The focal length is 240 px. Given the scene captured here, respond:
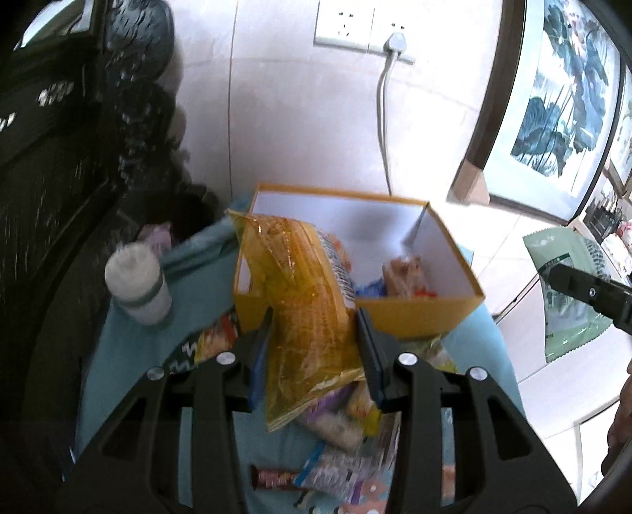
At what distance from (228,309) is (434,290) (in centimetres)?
35.1

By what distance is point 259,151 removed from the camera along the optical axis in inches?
16.09

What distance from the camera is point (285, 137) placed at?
0.394 m

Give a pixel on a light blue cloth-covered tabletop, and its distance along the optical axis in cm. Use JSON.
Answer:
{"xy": [205, 293], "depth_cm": 35.4}

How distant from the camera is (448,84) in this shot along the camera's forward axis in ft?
1.039

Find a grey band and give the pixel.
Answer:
(140, 299)

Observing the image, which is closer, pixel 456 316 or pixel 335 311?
pixel 335 311

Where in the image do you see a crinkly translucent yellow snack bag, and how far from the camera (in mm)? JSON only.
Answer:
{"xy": [304, 297], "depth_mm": 103}

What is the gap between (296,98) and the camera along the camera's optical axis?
1.134ft

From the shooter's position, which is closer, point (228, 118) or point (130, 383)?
point (130, 383)

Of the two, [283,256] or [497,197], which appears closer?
[283,256]

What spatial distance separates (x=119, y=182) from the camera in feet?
1.052

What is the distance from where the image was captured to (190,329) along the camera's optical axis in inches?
12.16

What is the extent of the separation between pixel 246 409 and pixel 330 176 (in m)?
0.442

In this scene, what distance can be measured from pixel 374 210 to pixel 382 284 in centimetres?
14.4

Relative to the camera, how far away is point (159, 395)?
0.169 feet

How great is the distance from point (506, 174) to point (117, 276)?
2.423 ft

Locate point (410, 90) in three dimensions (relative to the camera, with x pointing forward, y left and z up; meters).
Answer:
(0.335, -0.167, 0.282)

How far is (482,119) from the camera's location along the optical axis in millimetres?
348

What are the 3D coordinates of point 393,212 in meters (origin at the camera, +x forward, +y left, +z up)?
(0.442, -0.148, 0.073)
